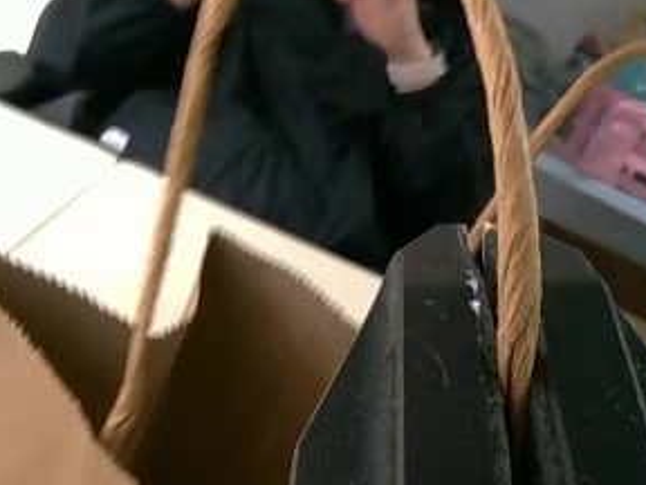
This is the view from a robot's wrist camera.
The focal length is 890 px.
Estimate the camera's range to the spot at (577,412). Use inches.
2.5 inches

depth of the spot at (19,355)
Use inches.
5.8 inches

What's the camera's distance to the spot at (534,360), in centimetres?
6.9 centimetres

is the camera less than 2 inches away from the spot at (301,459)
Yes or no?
No

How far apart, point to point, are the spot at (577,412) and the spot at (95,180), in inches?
23.0 inches

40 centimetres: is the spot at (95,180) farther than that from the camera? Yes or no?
Yes

